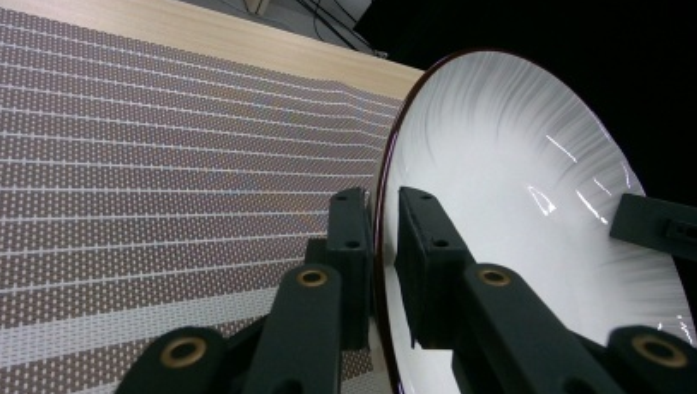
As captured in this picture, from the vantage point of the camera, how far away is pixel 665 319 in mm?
178

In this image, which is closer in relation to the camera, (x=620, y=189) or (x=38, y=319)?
(x=38, y=319)

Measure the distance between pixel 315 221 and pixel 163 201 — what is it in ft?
0.244

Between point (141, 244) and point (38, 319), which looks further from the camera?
point (141, 244)

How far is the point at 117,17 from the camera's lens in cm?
20.6

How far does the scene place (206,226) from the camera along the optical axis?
0.165 meters

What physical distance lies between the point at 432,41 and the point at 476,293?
1.457 meters

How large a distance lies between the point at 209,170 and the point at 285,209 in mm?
42

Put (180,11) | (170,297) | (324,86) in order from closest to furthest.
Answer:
(170,297) → (180,11) → (324,86)

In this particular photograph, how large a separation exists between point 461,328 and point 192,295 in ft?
0.369

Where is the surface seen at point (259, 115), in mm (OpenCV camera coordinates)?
(-53, -49, 224)

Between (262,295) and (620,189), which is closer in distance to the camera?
(262,295)

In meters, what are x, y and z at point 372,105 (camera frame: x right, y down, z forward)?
(0.019, -0.074, 0.299)

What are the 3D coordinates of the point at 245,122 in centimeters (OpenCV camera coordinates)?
(-5.9, -4.3, 21.4)

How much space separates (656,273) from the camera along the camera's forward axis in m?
0.184

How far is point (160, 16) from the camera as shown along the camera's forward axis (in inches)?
8.86

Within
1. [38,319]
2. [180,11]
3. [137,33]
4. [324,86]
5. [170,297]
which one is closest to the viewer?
[38,319]

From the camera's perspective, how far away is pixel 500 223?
6.99 inches

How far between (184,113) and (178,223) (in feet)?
0.216

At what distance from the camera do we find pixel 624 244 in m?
0.187

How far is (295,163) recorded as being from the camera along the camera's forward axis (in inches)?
8.52

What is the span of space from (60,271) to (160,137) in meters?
0.074

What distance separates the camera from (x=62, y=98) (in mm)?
164
